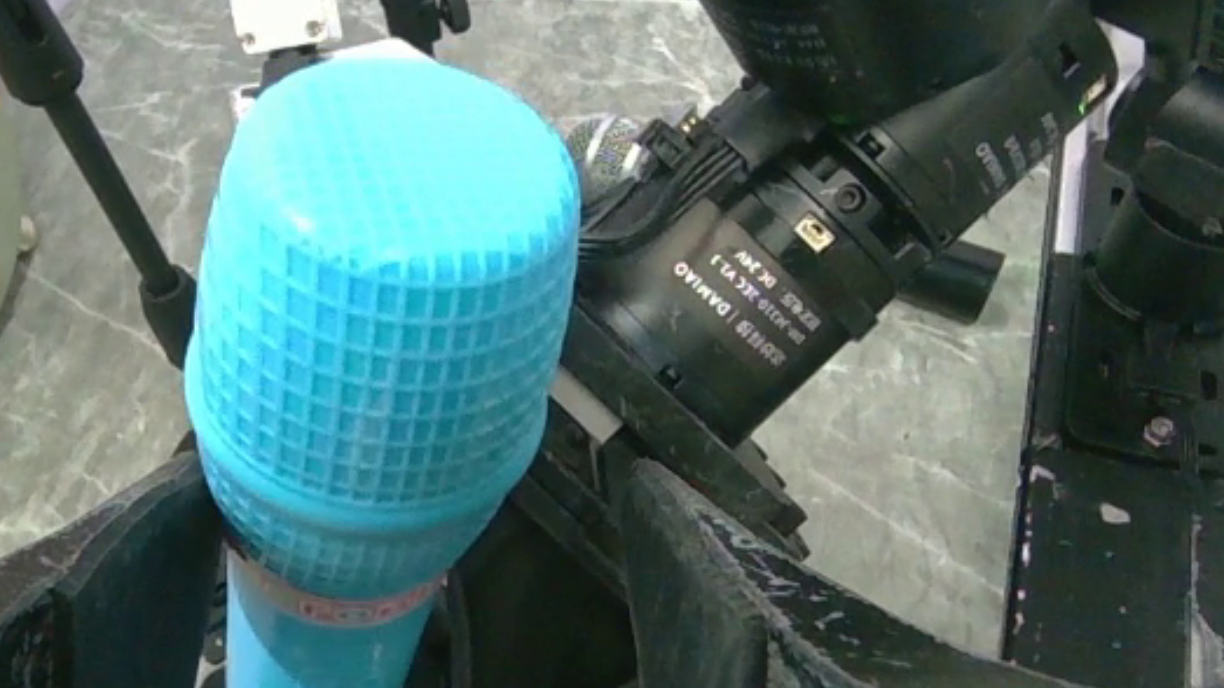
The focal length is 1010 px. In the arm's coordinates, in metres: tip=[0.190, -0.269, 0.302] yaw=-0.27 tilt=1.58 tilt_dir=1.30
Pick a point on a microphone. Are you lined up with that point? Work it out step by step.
Microphone: at (387, 291)
Spot straight below the gripper: (421, 473)
Error right in the image: about 0.009 m, ignoring height (the point only appears left of the landing spot because of the viewpoint)
Error up in the image: about -0.019 m, ignoring height (the point only appears above the landing spot because of the viewpoint)
Image right, in the arm's axes = (cos(yaw), sin(yaw)) = (cos(-0.27), sin(-0.27)) = (0.964, -0.267)
Image up, in the arm's axes = (-sin(yaw), cos(yaw)) = (0.267, 0.964)
Move = error right * image right + error up * image up = 0.009 * (0.964, -0.267) + (-0.019) * (0.267, 0.964) = (0.004, -0.021) m
Goal = tip + move = (0.190, -0.269) + (0.004, -0.021) = (0.194, -0.290) m
Length of the move = sqrt(0.004^2 + (-0.021)^2) = 0.021 m
Lined up (within 0.02 m)? 0.021 >= 0.02, so no
